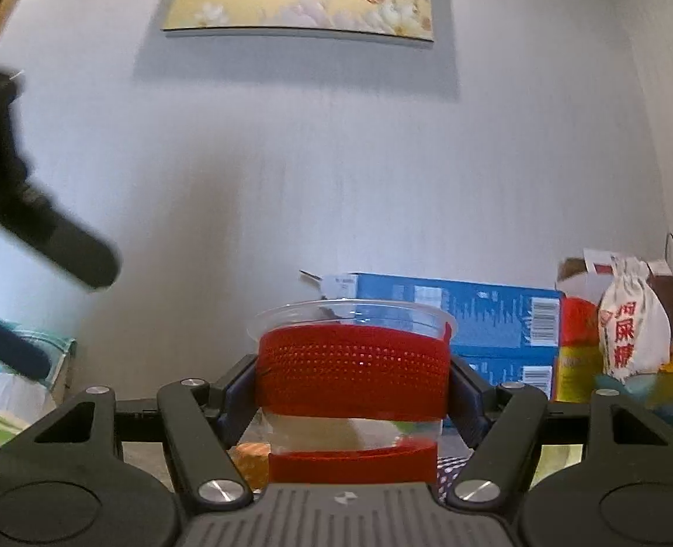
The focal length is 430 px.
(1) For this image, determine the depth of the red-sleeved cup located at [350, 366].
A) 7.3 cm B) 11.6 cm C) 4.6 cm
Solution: B)
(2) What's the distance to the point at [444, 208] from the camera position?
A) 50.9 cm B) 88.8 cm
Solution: B)
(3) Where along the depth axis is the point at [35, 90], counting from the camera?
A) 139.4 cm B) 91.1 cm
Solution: B)
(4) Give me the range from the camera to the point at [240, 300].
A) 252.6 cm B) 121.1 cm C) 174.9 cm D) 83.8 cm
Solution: D)
